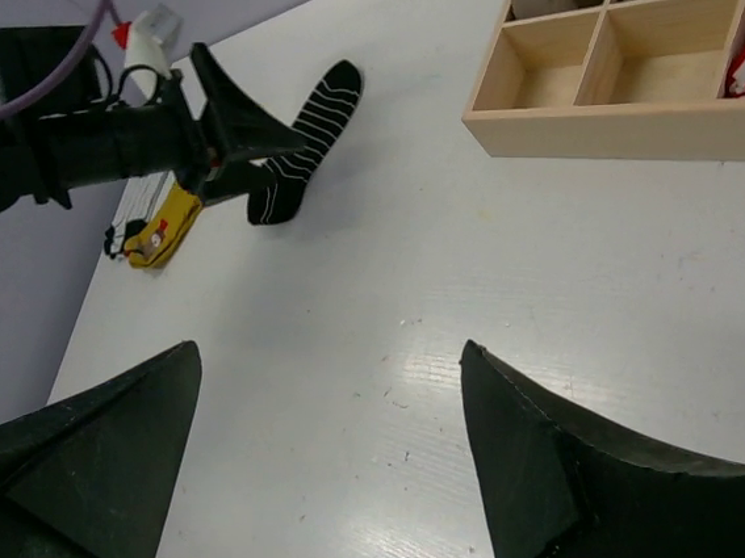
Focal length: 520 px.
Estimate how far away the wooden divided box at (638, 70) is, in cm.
33.0
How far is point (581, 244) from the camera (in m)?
0.35
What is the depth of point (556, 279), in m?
0.35
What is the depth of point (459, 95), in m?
0.46
